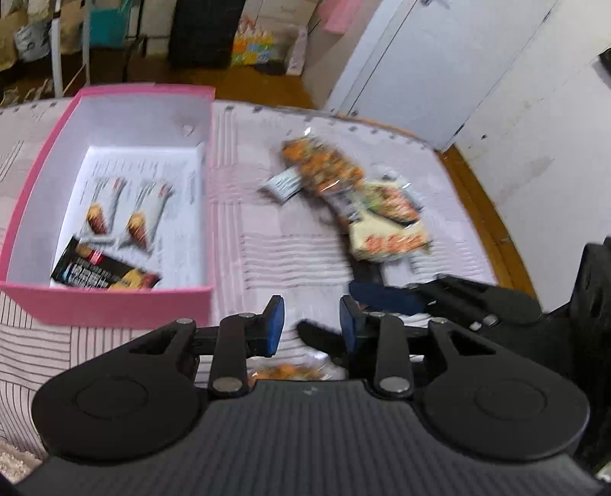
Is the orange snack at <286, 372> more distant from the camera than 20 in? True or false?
False
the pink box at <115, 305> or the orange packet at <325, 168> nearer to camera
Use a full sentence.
Comparing how far the pink box at <115, 305> and the orange packet at <325, 168> are from the camera, the nearer is the pink box.
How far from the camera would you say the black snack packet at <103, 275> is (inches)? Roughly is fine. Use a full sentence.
The black snack packet at <103, 275> lies at roughly 10 in from the camera.
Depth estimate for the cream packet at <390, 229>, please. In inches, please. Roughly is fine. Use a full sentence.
The distance from the camera to the cream packet at <390, 229> is 15 in.
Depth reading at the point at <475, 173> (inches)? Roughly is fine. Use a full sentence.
The z-distance from the camera to the point at <475, 173> is 63 in.
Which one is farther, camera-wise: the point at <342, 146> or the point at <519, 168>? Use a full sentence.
Between the point at <342, 146> and the point at <519, 168>, the one lying at greater depth is the point at <519, 168>.
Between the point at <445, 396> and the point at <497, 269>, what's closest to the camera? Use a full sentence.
In the depth comparison of the point at <445, 396> and the point at <497, 269>, the closer one is the point at <445, 396>.
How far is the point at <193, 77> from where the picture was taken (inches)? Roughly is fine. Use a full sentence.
The camera is separated from the point at <193, 77> by 50 in.
